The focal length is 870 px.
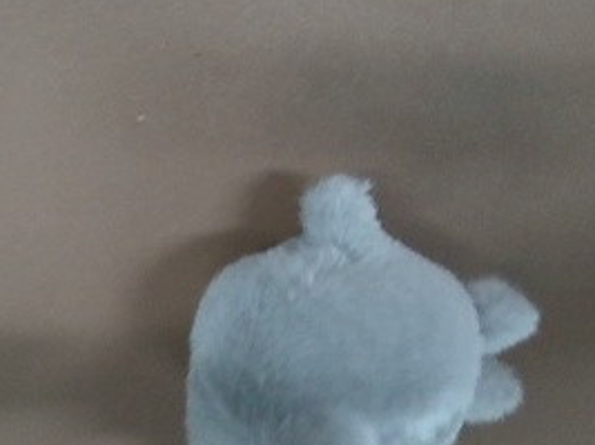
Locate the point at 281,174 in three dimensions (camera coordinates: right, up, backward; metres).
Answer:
(-0.005, 0.015, -0.268)

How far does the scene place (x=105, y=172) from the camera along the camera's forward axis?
251 mm

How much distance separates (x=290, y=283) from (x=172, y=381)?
7.0cm

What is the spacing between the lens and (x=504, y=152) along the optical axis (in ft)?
0.95

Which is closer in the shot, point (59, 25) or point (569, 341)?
point (59, 25)

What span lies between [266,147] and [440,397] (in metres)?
0.09

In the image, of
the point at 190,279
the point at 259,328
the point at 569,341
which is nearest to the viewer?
the point at 259,328

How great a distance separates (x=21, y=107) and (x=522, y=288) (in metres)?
0.18

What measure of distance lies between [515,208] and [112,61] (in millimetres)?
142

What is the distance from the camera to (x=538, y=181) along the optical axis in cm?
29.6

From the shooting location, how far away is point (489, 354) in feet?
0.99

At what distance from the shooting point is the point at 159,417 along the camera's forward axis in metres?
0.28

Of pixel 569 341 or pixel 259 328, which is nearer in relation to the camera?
pixel 259 328

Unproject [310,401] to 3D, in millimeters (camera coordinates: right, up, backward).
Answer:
(3, -46, -218)

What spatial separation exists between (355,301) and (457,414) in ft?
0.14

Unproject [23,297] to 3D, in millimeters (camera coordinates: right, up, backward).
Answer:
(-82, -22, -252)

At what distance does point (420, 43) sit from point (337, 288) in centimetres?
9.0

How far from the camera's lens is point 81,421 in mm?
267

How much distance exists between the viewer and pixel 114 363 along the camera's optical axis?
26.6cm

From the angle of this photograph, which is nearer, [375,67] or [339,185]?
[339,185]

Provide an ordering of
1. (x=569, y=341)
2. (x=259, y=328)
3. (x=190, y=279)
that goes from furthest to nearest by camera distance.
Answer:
(x=569, y=341) > (x=190, y=279) > (x=259, y=328)

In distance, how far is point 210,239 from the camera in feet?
0.87

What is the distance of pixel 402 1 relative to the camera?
0.27m
